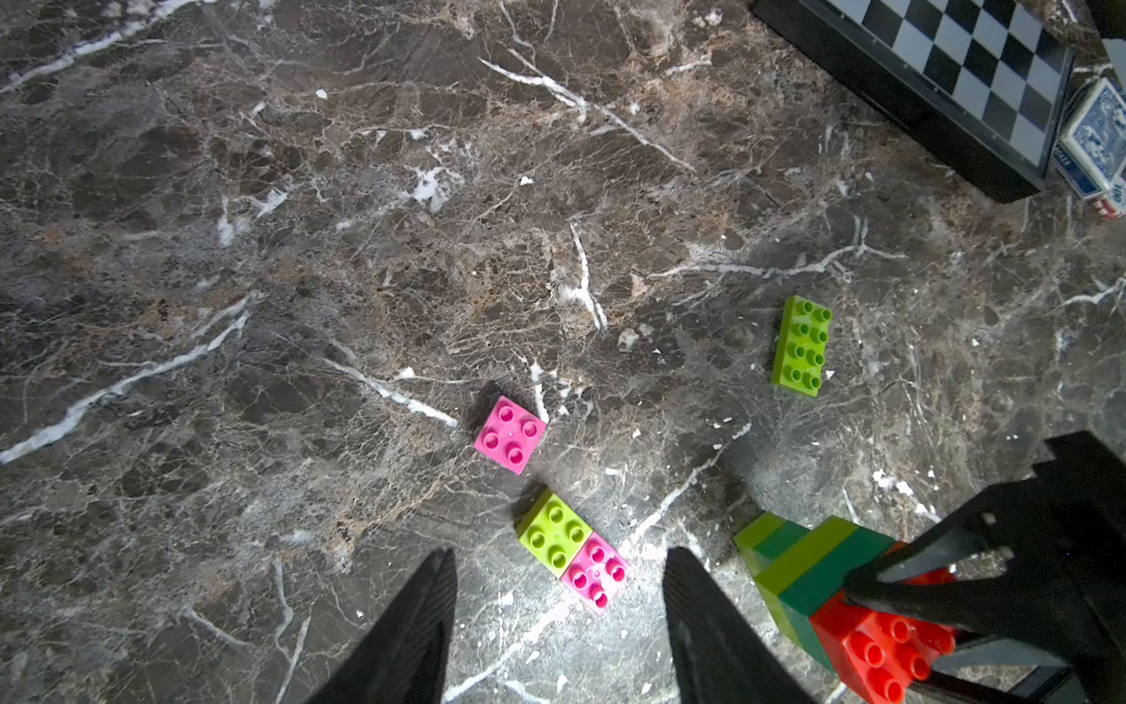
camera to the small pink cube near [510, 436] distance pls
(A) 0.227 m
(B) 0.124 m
(A) 0.227 m
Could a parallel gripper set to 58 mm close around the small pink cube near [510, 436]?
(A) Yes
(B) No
(A) Yes
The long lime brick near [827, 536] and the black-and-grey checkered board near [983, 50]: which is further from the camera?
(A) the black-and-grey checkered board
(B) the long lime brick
(A) the black-and-grey checkered board
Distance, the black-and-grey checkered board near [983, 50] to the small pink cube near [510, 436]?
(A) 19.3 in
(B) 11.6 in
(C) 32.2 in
(A) 19.3 in
